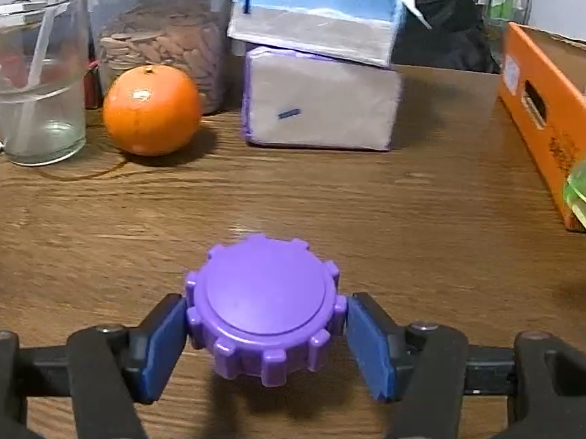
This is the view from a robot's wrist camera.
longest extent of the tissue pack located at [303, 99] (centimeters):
10
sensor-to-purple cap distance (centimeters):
15
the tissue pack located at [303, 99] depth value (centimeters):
32
